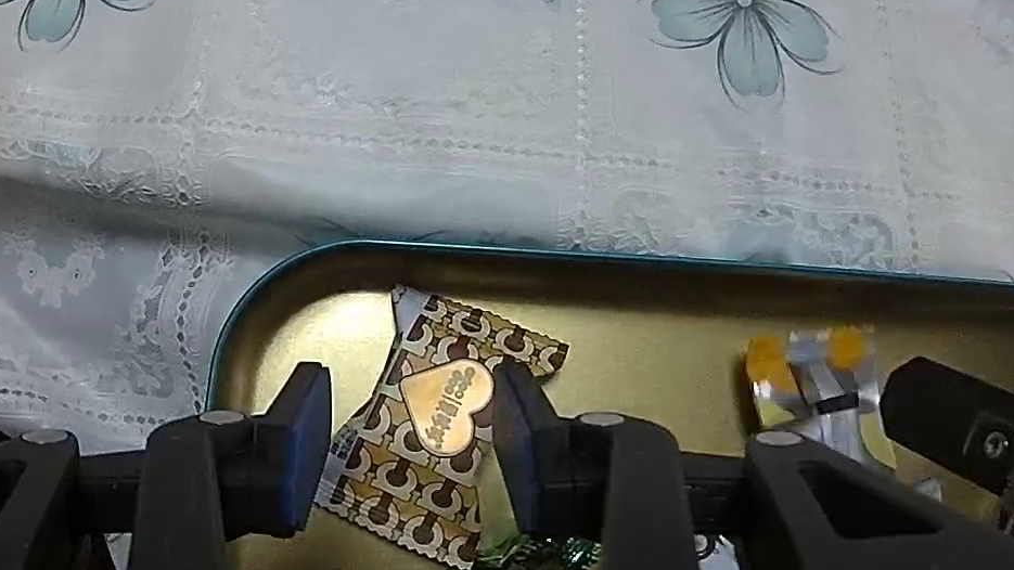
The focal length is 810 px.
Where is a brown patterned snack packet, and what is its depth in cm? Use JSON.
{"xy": [448, 410], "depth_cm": 20.6}
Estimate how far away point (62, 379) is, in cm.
27.3
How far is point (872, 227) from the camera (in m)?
0.249
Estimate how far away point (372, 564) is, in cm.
21.0
